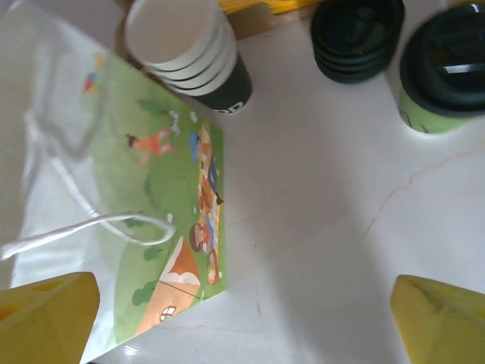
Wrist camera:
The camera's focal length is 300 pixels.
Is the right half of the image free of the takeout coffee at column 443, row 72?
No.
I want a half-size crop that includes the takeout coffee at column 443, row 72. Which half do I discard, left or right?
Left.
